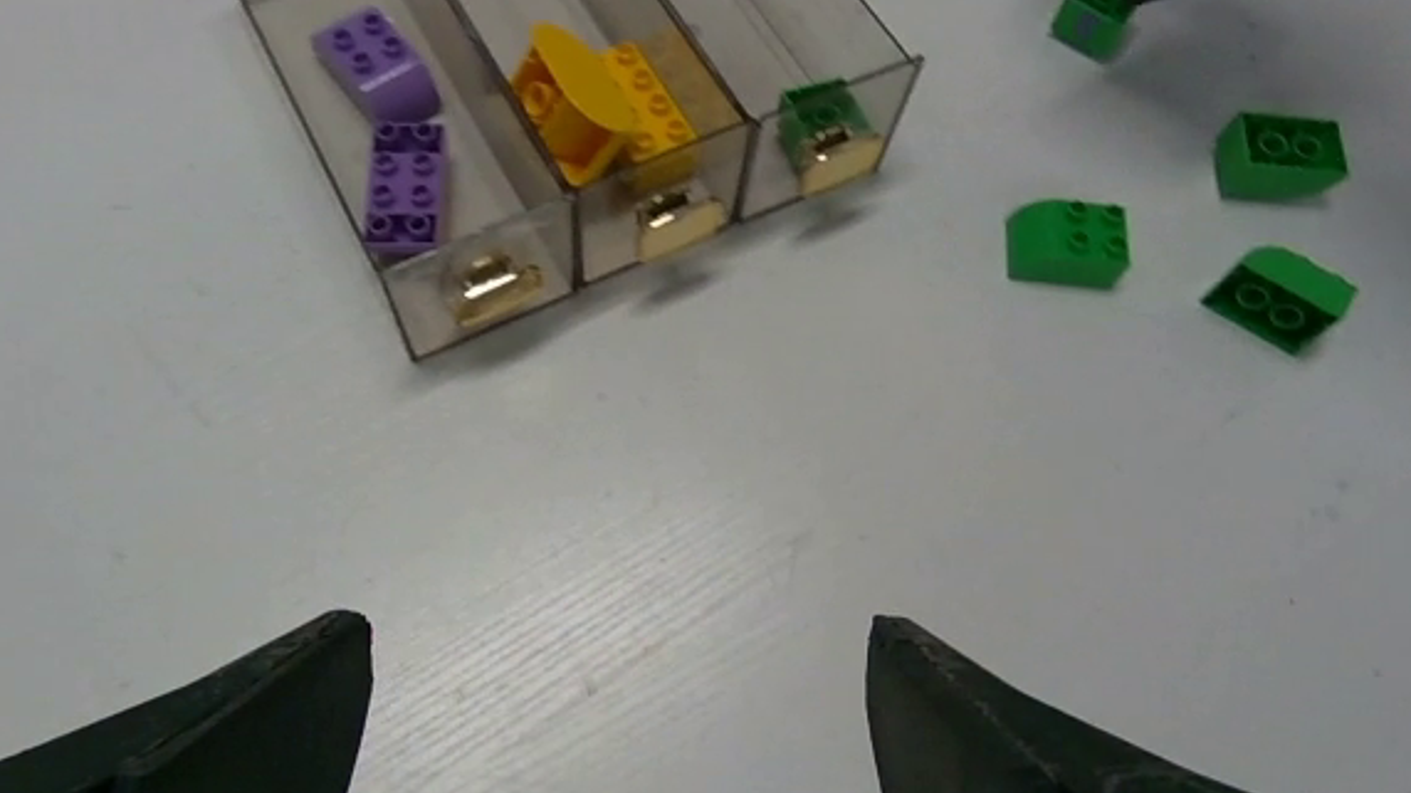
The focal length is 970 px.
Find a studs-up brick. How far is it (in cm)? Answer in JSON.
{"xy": [362, 50], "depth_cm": 43.2}
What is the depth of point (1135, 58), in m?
0.48
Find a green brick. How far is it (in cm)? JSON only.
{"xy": [1273, 159], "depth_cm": 44.1}
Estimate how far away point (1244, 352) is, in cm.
42.9
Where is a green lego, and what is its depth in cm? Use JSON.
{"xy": [1286, 297], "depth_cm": 41.3}
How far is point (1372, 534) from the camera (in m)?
0.40
